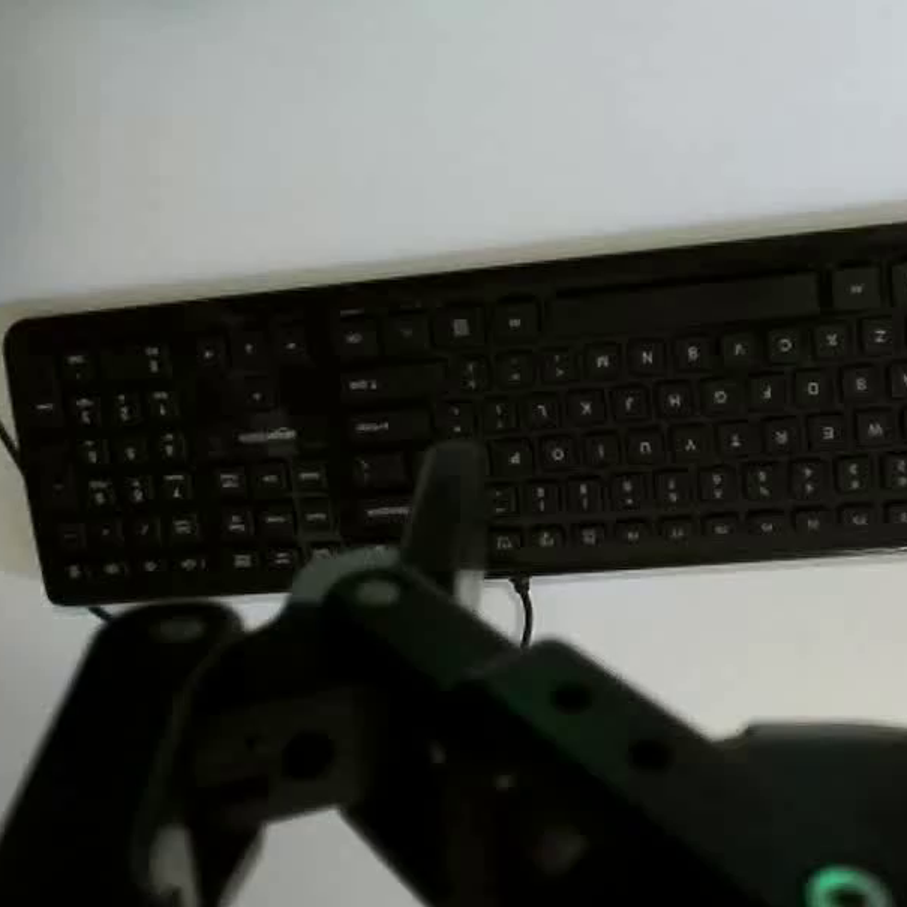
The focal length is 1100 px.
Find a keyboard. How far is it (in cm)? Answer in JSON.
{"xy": [745, 399], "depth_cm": 45.8}
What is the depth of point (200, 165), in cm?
48.9
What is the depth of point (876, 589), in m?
0.49
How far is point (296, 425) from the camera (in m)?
0.49
